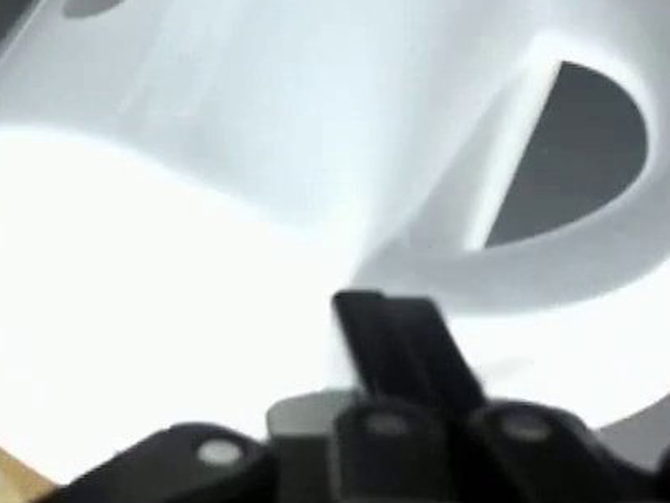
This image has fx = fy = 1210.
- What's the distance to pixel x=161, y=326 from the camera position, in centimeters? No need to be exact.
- 24 centimeters.
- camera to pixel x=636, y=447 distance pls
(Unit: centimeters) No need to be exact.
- 50 centimeters.
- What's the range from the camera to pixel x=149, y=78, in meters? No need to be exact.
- 0.23 meters.
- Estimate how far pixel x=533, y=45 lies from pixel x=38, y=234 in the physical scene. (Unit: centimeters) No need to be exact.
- 13 centimeters.
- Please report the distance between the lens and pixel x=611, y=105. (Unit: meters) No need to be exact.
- 0.39 meters.
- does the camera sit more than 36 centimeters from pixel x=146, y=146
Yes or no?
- No.
